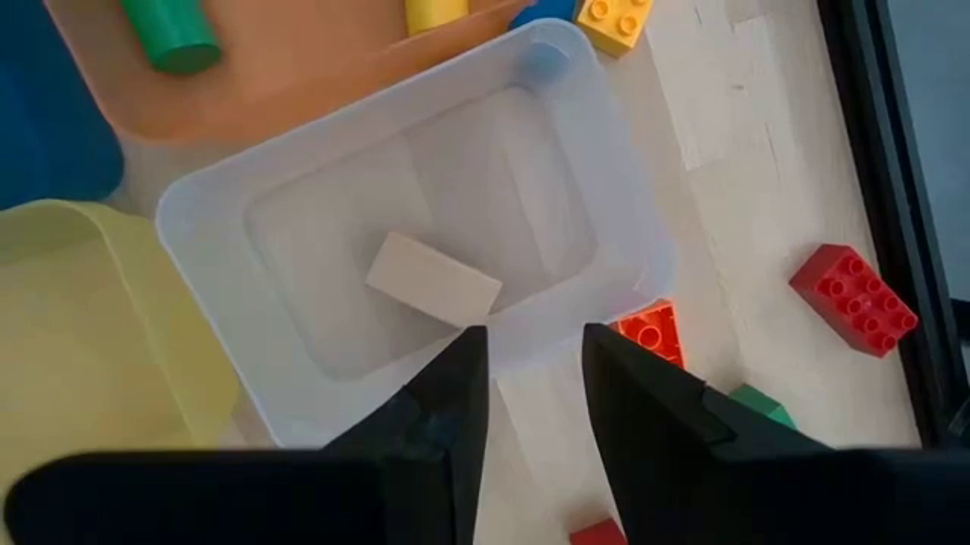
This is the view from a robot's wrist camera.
<question>Filling the blank in 'the red studded brick near (854, 297) is to the ___ of the orange studded brick near (652, 329)', which word makes it false, left or right? Return JSON.</question>
<answer>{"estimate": "left"}</answer>
<question>Someone sees this photo directly on a screen. Which half, left or right, should they look at to find the orange studded brick near (652, 329)? Return JSON.</question>
<answer>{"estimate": "right"}</answer>
<question>Assuming grippers parked at each side edge of the image and the closer one picks things up, will the right gripper pick up the red studded brick near (854, 297)? Return JSON.</question>
<answer>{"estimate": "yes"}</answer>
